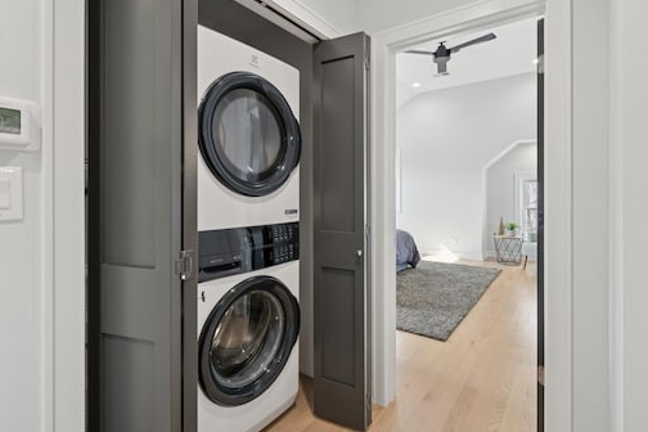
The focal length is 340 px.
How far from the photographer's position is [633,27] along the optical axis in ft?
3.15

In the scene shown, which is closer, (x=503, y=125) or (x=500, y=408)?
(x=500, y=408)

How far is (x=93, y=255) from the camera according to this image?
98cm

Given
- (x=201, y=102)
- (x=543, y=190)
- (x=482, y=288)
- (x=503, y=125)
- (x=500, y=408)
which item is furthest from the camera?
(x=503, y=125)

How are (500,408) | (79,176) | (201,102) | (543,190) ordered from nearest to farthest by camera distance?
(79,176)
(201,102)
(543,190)
(500,408)

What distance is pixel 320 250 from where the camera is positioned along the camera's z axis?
1945mm

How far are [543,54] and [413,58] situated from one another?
11.3 ft

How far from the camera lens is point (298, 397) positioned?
221cm

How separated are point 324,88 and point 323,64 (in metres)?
0.13

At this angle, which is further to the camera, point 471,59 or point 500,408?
point 471,59

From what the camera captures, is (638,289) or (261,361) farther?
(261,361)

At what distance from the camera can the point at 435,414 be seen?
1993mm

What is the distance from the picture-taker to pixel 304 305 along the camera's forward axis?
2.46m

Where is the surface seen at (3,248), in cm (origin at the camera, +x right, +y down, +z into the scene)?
(-75, 7, 83)

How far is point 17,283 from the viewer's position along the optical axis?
0.85 metres

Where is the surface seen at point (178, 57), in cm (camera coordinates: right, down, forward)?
(-35, -39, 82)

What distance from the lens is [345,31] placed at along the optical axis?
2.03 metres

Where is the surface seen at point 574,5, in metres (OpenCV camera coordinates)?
(1.09, -0.92, 1.41)

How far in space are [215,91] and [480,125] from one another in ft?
19.2

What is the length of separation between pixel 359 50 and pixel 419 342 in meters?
2.33

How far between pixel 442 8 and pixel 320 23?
2.18 ft

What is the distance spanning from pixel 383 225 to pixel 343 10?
132 cm

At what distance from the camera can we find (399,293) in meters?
4.12
